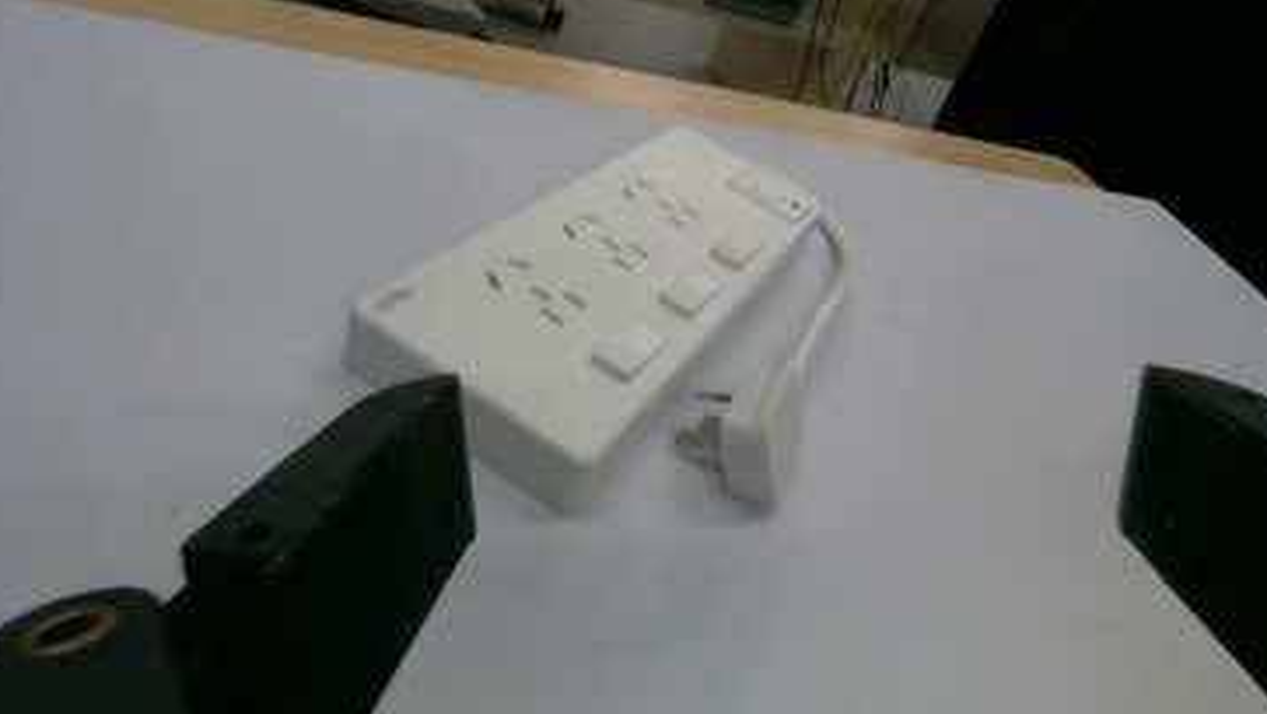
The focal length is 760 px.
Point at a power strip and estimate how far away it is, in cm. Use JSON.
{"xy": [572, 309], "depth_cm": 25.2}
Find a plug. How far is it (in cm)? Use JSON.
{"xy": [747, 439], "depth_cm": 23.2}
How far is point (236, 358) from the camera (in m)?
0.221
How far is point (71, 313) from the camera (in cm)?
21.2
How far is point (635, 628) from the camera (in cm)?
20.7
